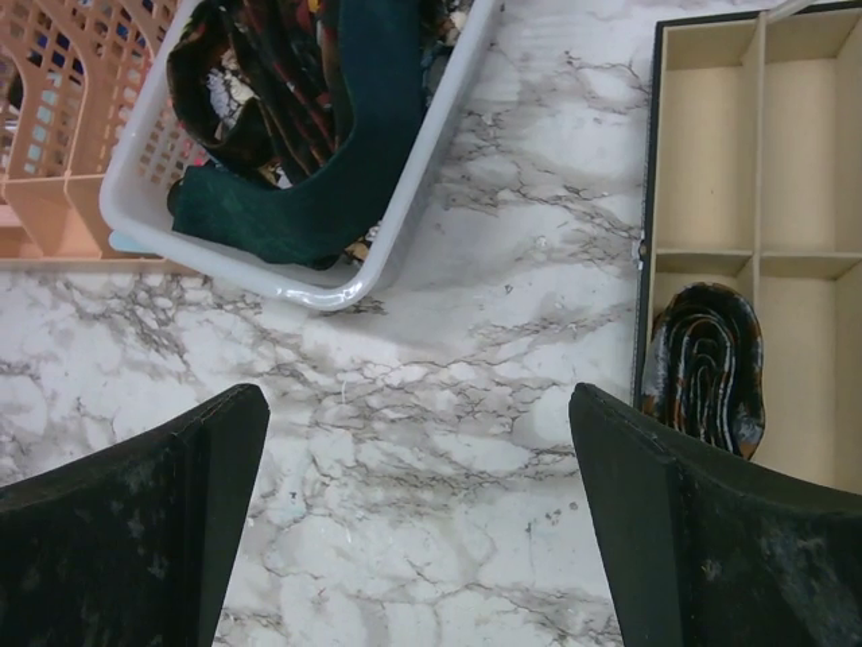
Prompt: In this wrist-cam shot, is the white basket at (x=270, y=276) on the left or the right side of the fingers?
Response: For the white basket at (x=270, y=276), it's left.

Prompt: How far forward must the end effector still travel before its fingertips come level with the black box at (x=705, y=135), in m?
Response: About 0.268 m, forward only.

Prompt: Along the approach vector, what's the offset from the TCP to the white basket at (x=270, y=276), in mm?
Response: Still 175 mm.

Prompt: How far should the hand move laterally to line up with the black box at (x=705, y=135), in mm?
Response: 203 mm to the right or so.

